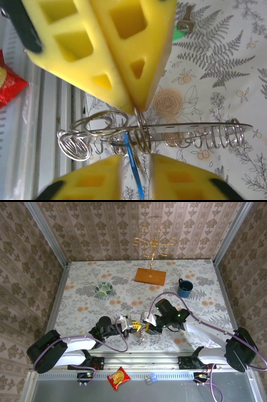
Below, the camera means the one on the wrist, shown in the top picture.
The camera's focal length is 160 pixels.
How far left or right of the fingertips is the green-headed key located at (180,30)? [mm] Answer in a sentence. I need to move sideways to line up with the green-headed key located at (180,30), and the move is 68 millimetres to the right.
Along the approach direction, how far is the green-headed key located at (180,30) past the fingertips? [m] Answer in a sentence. The along-axis distance from the fingertips to the green-headed key located at (180,30) works out to 0.193 metres.
